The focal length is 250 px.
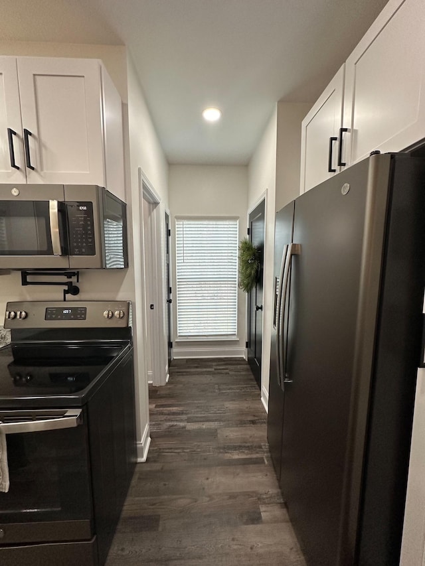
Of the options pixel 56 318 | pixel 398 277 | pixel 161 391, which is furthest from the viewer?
pixel 161 391

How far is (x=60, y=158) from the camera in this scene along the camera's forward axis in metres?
1.37

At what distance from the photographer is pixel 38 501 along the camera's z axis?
1104mm

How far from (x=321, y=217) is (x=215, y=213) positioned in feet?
8.62

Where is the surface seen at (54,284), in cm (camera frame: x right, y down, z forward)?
(-105, 1, 166)

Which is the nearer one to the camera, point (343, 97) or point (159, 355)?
point (343, 97)

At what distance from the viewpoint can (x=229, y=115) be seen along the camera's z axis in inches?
91.3

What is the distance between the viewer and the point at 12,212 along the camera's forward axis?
131 cm

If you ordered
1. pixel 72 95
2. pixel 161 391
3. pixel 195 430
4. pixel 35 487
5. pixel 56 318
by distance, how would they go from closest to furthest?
pixel 35 487 → pixel 72 95 → pixel 56 318 → pixel 195 430 → pixel 161 391

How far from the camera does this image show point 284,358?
1.41 m

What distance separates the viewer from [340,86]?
127cm

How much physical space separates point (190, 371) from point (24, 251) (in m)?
2.53

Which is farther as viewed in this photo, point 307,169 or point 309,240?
point 307,169

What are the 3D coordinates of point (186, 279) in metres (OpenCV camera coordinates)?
(-0.39, -0.06, 3.71)

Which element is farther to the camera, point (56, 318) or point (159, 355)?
point (159, 355)

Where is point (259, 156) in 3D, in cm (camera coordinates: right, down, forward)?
(53, -143, 282)

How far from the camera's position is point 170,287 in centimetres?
355

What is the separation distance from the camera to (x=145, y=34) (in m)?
1.47

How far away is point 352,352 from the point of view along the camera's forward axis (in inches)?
34.4

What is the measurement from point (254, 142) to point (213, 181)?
33.2 inches

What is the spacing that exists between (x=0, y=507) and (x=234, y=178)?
369 centimetres

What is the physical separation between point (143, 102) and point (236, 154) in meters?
1.43

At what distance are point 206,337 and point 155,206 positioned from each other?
6.67ft
